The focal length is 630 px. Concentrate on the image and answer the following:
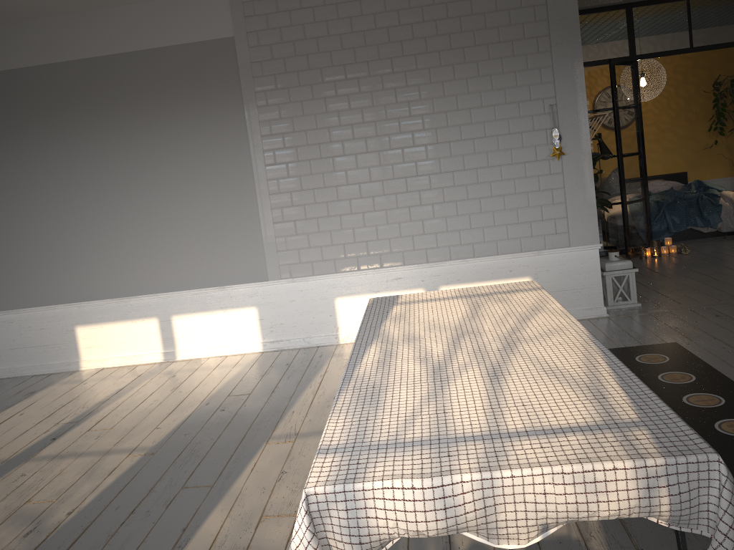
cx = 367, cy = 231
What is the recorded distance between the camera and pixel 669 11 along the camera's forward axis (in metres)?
7.50

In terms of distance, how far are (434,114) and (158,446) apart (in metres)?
3.13

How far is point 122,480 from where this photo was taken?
10.6ft

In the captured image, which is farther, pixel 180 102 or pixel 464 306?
pixel 180 102

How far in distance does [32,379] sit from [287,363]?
2306mm

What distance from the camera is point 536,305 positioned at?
254 centimetres

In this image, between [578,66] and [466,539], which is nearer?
[466,539]

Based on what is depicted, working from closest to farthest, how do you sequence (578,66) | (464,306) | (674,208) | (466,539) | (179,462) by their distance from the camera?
(466,539) < (464,306) < (179,462) < (578,66) < (674,208)

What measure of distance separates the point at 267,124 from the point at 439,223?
1621 millimetres

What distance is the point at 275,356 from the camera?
205 inches

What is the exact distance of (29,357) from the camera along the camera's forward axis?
5585mm

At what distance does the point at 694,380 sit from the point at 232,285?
3780mm

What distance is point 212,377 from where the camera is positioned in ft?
15.9

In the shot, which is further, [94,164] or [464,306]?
[94,164]

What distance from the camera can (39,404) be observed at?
15.4ft

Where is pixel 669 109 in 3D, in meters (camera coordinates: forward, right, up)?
(10.15, 4.85, 1.95)

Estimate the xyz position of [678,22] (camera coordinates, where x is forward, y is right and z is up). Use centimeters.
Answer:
(750, 369, 248)

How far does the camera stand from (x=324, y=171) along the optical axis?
5.19 m

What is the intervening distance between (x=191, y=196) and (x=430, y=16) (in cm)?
244

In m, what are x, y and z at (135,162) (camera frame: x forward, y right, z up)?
(5.34, -1.95, 0.58)

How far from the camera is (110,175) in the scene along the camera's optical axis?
5.36 meters

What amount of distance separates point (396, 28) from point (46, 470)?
3860 mm

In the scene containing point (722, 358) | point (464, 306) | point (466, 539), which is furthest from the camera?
point (722, 358)
